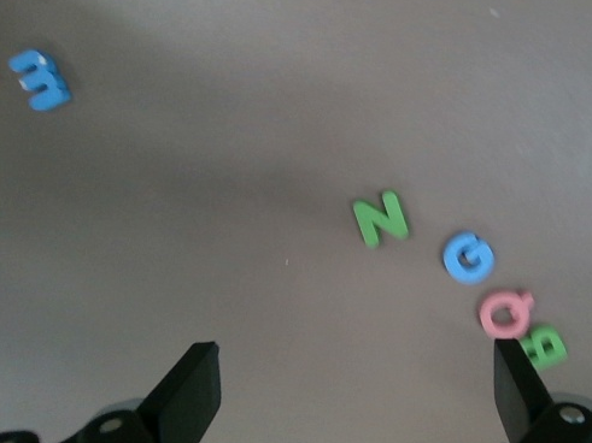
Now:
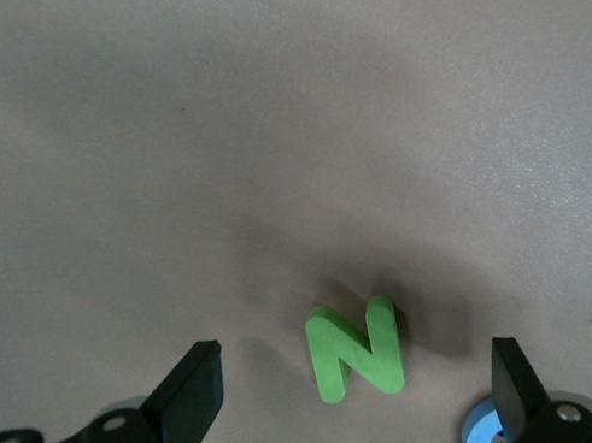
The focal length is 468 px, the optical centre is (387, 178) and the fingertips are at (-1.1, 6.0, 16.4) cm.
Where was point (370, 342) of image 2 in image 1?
[387, 213]
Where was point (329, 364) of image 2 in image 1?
[368, 225]
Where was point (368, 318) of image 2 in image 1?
[384, 200]
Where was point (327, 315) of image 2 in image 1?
[363, 201]
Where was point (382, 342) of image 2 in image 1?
[394, 212]
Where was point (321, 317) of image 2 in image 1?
[360, 202]
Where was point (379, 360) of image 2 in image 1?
[393, 220]
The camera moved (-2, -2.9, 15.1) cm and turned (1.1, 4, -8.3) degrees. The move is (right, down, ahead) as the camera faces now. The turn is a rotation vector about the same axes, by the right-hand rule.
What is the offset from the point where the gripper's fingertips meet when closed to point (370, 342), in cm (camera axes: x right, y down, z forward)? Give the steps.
Same point in image 1: (387, 213)
Lens distortion: small
Corrected for the turn = (387, 213) rotated by (-1.1, -4, 8.3) degrees = (349, 219)
Shift in y = 219 - 342 = -123 px
Pixels from centre = 219 - 178 = 41 px
Depth = (focal length · move down - pixels from centre · move ahead) / shift = (468 · (-2.9) - 41 · 15.1) / (-123) = (-1357.2 - 619.1) / (-123) = -1976.3 / (-123) = 16.1 cm
Right of the camera = (x - centre x) · depth / focal length = (370 - 387) · 16.1 / 468 = -0.6 cm
Down from the camera = (y - centre y) · depth / focal length = (342 - 178) · 16.1 / 468 = 5.6 cm
Offset = (right, down, depth) - fingertips = (-0.6, 5.6, 16.1) - (-1.1, 6.0, 16.4) = (0.5, -0.4, -0.3) cm
Between the fingers? yes
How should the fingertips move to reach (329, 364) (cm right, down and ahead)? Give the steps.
Same point in image 1: (368, 225)
Lens distortion: small
Corrected for the turn = (368, 225) rotated by (-1.1, -4, 8.3) degrees = (328, 229)
Shift in y = 229 - 364 = -135 px
Pixels from centre = 229 - 178 = 51 px
Depth = (focal length · move down - pixels from centre · move ahead) / shift = (468 · (-2.9) - 51 · 15.1) / (-135) = (-1357.2 - 770.1) / (-135) = -2127.3 / (-135) = 15.8 cm
Right of the camera = (x - centre x) · depth / focal length = (329 - 387) · 15.8 / 468 = -2.0 cm
Down from the camera = (y - centre y) · depth / focal length = (364 - 178) · 15.8 / 468 = 6.3 cm
Offset = (right, down, depth) - fingertips = (-2.0, 6.3, 15.8) - (-1.1, 6.0, 16.4) = (-0.9, 0.3, -0.6) cm
Between the fingers? yes
